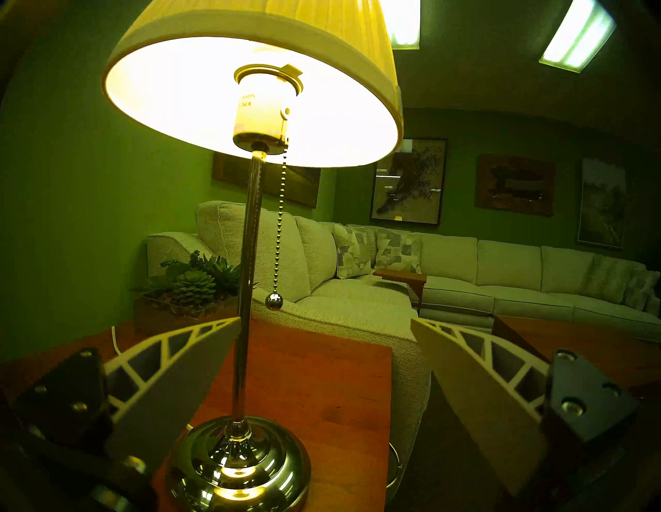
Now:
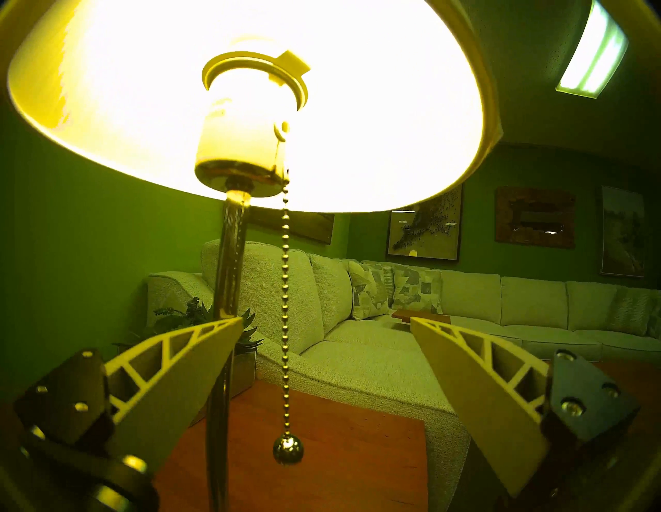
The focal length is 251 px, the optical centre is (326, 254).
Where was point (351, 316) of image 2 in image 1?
[336, 275]
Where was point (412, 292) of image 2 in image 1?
[393, 253]
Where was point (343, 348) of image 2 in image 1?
[327, 301]
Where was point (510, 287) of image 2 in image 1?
[486, 250]
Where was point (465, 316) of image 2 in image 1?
[443, 276]
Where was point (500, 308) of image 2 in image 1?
[476, 269]
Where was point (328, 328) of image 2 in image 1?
[314, 285]
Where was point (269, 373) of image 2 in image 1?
[263, 314]
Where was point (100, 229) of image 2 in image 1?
[102, 194]
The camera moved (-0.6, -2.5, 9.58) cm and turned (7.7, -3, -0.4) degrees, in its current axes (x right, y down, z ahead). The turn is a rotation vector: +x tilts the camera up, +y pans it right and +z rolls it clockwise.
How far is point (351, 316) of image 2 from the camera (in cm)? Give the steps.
In image 1: (336, 275)
Lens distortion: small
Corrected for the turn = (336, 275) rotated by (-7.7, 3, 0.4) degrees = (349, 310)
Disparity in y = 310 - 316 = -6 px, too small to triangulate
Depth by eye: about 181.7 cm
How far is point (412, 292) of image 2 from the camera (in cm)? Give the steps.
In image 1: (393, 253)
Lens distortion: small
Corrected for the turn = (393, 253) rotated by (-7.7, 3, 0.4) degrees = (408, 288)
Disparity in x = 408 - 412 = -4 px, too small to triangulate
Depth by eye: about 220.9 cm
